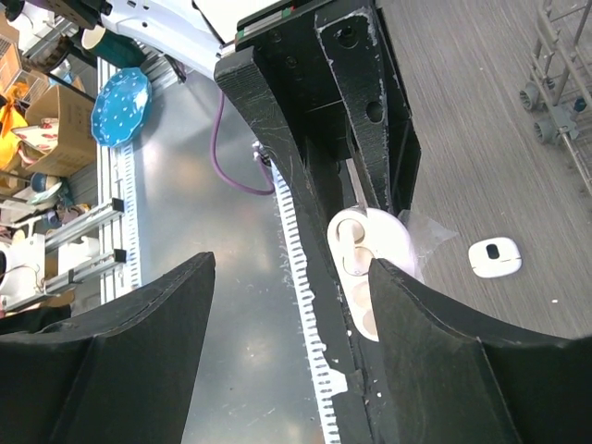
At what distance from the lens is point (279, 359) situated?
21.47 inches

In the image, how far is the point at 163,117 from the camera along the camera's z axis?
78.6cm

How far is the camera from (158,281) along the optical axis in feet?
0.349

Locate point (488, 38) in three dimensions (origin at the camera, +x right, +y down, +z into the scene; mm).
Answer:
(262, -251, 491)

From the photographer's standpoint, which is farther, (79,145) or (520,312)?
(79,145)

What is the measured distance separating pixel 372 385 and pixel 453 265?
0.190m

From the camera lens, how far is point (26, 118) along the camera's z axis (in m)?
2.347

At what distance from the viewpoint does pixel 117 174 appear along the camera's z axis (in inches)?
32.40

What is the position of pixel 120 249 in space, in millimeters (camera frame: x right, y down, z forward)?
(-376, 59, 766)

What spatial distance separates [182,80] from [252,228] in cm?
39.3

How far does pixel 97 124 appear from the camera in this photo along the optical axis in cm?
86.0

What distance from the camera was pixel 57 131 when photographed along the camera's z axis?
2.193 m

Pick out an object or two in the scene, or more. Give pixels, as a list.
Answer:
- case [365, 264]

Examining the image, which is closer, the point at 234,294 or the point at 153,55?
the point at 234,294

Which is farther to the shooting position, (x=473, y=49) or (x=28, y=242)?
(x=28, y=242)

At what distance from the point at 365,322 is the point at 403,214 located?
0.185 ft

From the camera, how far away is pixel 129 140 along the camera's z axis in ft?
2.629

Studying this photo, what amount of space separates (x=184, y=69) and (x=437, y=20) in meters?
0.515
